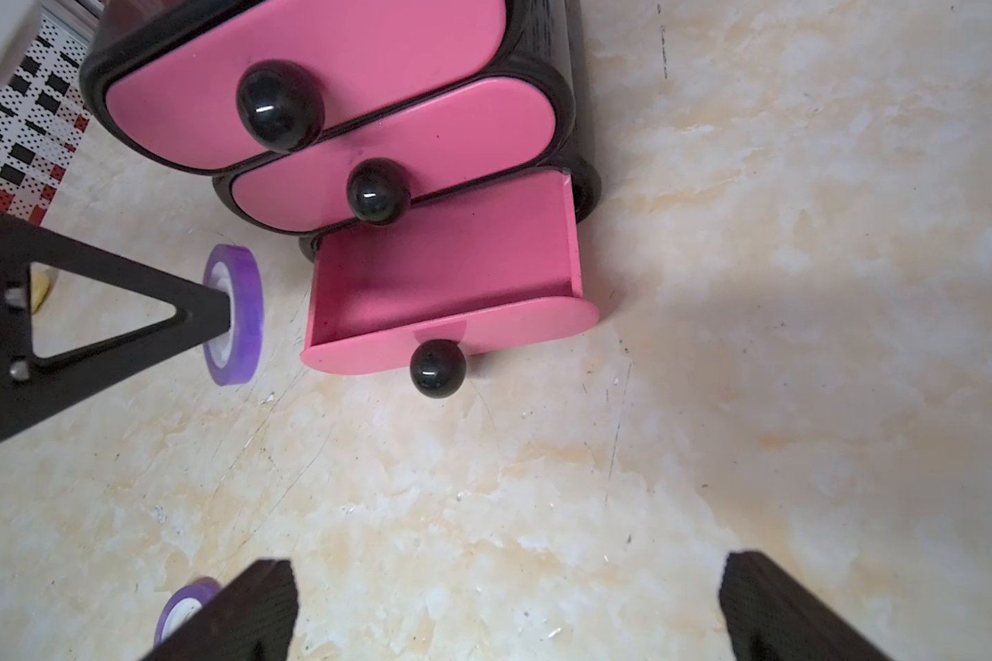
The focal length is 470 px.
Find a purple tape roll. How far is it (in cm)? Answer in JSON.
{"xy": [232, 353], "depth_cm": 19.6}
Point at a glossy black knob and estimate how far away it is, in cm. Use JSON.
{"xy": [278, 98], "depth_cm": 17.3}
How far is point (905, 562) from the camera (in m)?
0.187
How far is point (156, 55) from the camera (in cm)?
17.6
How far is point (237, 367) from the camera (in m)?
0.195
